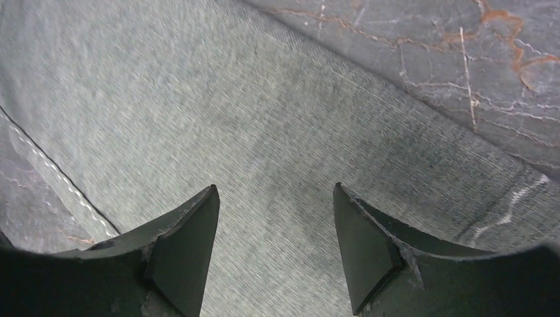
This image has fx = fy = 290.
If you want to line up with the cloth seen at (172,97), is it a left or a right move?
left
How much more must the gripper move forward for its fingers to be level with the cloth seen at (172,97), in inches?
3.6
